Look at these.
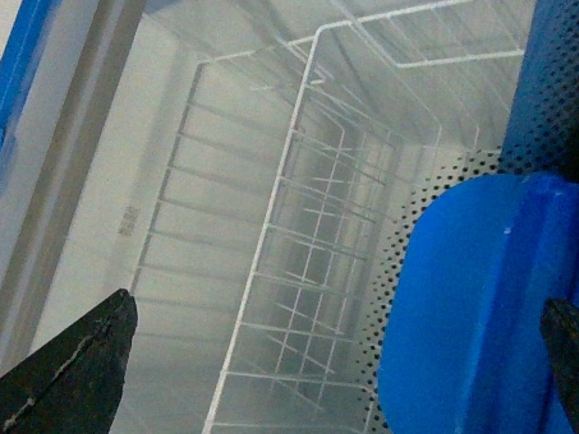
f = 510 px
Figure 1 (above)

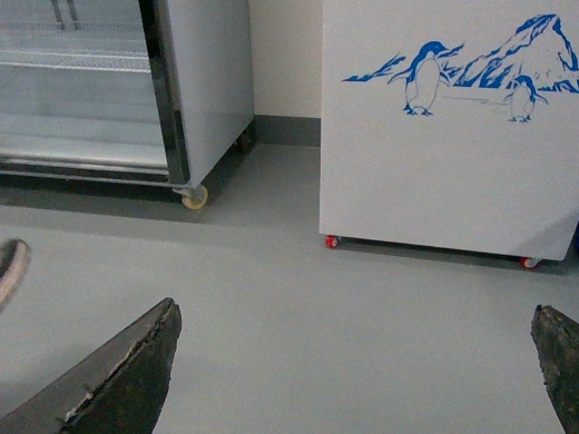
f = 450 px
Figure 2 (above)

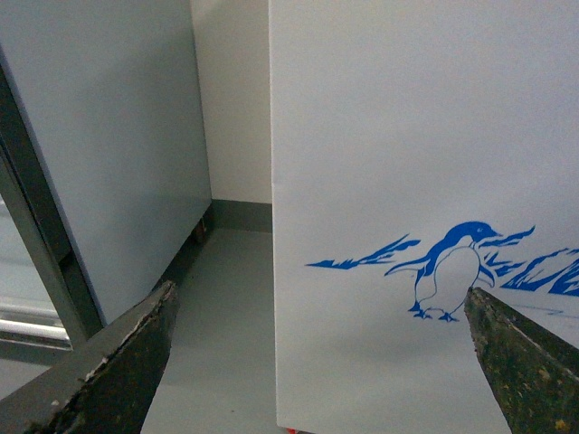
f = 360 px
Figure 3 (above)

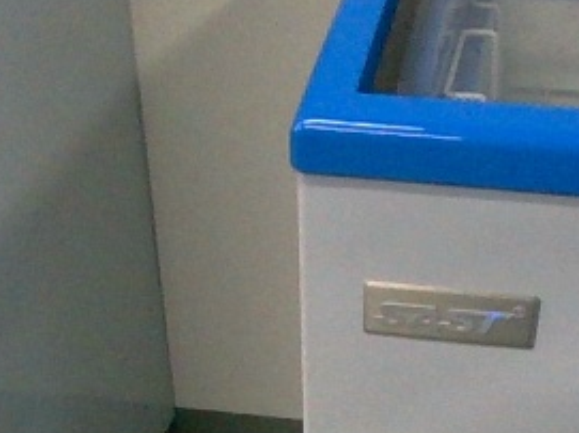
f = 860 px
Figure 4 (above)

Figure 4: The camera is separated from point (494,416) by 36.3 cm.
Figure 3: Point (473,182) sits 30.4 cm from the camera.
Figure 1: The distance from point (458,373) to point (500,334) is 1.3 cm.
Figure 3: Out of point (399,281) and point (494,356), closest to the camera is point (494,356).
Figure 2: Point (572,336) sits 8.3 cm from the camera.
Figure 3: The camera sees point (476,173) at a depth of 30.1 cm.
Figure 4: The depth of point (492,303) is 34.1 cm.
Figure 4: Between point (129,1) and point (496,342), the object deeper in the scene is point (129,1).
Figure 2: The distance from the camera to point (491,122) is 73.9 cm.
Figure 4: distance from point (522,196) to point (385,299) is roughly 7.1 cm
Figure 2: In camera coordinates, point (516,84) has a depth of 70.1 cm.
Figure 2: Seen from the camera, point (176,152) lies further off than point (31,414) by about 92.7 cm.
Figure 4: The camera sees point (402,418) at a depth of 37.4 cm.
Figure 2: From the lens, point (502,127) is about 73.9 cm away.
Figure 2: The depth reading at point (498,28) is 66.9 cm.
